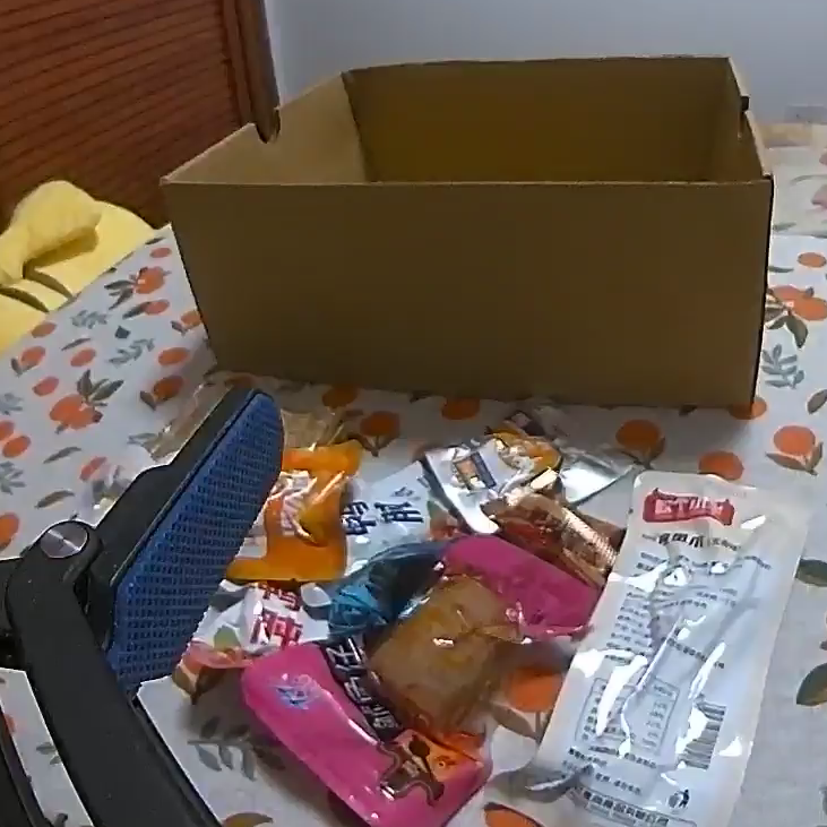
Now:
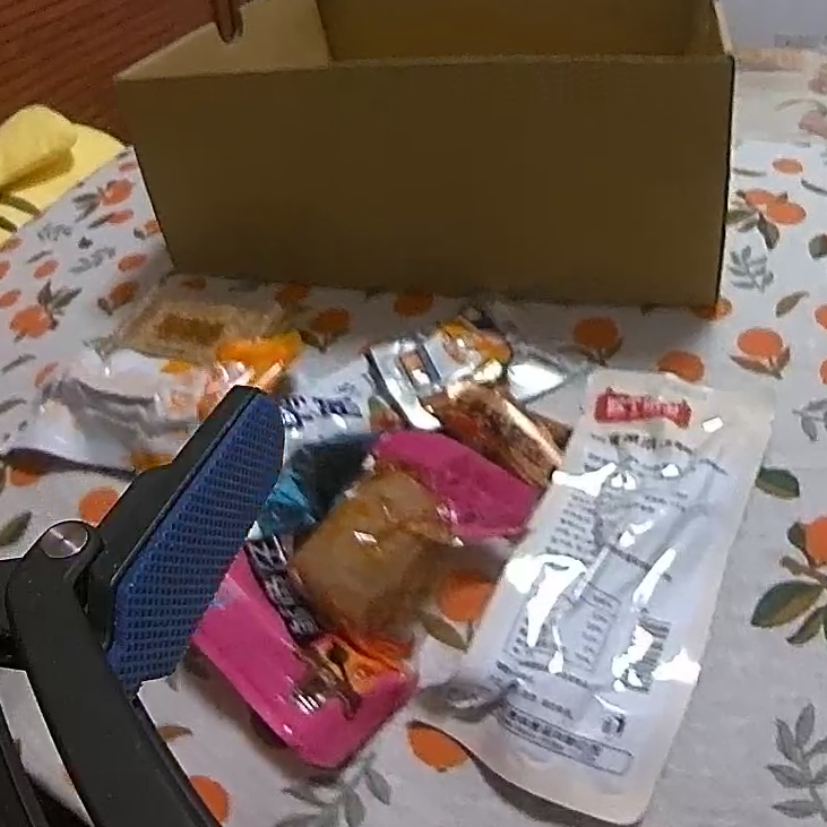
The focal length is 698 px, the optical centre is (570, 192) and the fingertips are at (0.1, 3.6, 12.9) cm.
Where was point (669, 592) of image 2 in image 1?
[722, 678]
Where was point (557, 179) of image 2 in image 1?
[602, 293]
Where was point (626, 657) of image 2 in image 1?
[685, 739]
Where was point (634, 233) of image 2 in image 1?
[675, 342]
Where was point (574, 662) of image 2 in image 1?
[640, 746]
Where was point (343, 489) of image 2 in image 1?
[416, 596]
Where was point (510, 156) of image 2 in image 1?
[558, 272]
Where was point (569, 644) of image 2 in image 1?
[635, 730]
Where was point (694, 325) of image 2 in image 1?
[731, 425]
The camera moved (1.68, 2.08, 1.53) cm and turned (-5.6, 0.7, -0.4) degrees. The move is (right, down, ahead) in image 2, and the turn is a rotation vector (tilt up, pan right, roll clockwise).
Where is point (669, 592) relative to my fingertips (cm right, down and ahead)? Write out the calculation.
Match in image 1: (722, 678)
Lens distortion: too large to triangulate
Depth ≈ 18.3 cm
Right of the camera ≈ 3.0 cm
Down from the camera ≈ 12.0 cm
From the fingertips = (right, down, depth) − fingertips = (3.0, 12.0, 18.3) − (0.1, 3.6, 12.9) = (2.9, 8.4, 5.4) cm
Between the fingers? no
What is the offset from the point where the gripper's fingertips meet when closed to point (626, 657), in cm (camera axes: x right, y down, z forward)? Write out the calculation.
Match in image 1: (685, 739)
Lens distortion: too large to triangulate
Depth ≈ 16.2 cm
Right of the camera ≈ 1.5 cm
Down from the camera ≈ 12.9 cm
From the fingertips = (right, down, depth) − fingertips = (1.5, 12.9, 16.2) − (0.1, 3.6, 12.9) = (1.4, 9.3, 3.3) cm
Between the fingers? no
